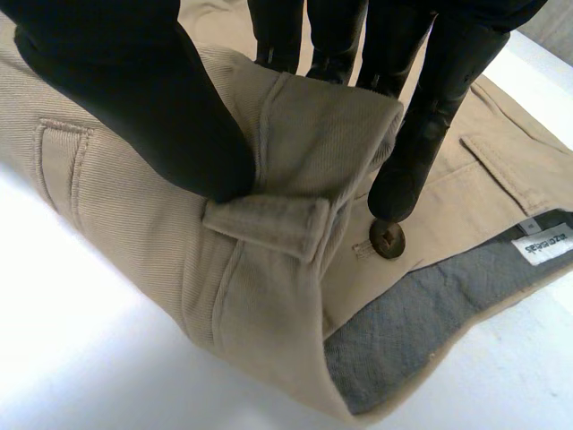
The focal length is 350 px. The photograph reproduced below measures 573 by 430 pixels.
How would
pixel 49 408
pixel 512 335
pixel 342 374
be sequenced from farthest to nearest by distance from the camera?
pixel 512 335, pixel 342 374, pixel 49 408

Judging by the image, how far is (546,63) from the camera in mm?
530

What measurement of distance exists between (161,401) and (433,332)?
0.111 meters

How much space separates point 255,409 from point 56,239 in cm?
9.7

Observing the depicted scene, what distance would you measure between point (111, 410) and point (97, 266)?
0.167 ft

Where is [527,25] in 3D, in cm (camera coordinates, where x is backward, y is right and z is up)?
(-61.0, 42.7, 32.6)

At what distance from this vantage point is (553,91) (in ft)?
1.430

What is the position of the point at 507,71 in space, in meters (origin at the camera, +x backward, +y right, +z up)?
(-0.427, 0.274, 0.172)

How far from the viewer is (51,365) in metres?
0.110

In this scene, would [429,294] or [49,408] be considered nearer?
[49,408]

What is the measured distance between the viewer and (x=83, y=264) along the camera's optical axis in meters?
0.131

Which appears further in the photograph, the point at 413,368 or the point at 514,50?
the point at 514,50

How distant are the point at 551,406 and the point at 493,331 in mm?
33

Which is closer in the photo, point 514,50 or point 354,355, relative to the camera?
point 354,355

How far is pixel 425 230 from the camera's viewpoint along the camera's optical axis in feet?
0.593

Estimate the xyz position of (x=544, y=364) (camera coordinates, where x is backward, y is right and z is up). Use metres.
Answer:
(-0.158, 0.119, -0.069)

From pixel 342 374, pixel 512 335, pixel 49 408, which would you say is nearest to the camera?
pixel 49 408

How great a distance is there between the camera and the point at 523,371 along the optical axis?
6.01 inches

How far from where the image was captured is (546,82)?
0.454 meters

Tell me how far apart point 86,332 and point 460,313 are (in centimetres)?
15.1

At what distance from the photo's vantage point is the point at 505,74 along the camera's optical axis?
0.413 meters

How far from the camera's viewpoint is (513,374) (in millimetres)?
150

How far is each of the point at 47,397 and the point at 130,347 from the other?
0.084 ft
